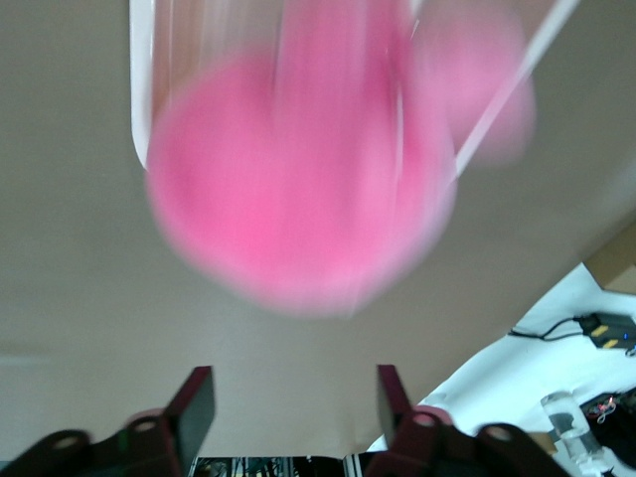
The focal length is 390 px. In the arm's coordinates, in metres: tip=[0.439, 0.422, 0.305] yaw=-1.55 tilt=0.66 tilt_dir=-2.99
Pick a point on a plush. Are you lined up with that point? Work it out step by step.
Plush: at (301, 174)
Spot straight below the gripper: (279, 166)
Gap right in the picture ≈ 0.017 m
Gap up in the picture ≈ -0.005 m
Picture right, in the arm's axes = (cos(yaw), sin(yaw)) = (cos(-1.55), sin(-1.55)) = (0.021, -1.000)
Picture up, in the arm's axes = (-sin(yaw), cos(yaw)) = (1.000, 0.021)
Move = gap right · picture right + gap up · picture up = 0.017 · (0.021, -1.000) + (-0.005) · (1.000, 0.021) = (-0.005, -0.017) m
New position = tip + move = (0.439, 0.422) + (-0.005, -0.017) = (0.434, 0.405) m
Length of the move = √((-0.005)² + (-0.017)²) = 0.018 m
Lined up (within 0.02 m)? 0.018 < 0.02, so yes
